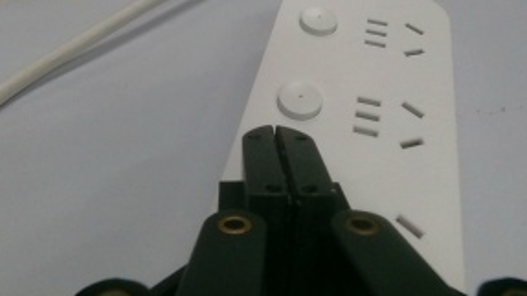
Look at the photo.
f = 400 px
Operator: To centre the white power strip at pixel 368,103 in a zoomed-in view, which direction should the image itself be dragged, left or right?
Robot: Left
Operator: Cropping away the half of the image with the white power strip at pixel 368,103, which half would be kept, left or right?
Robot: Left
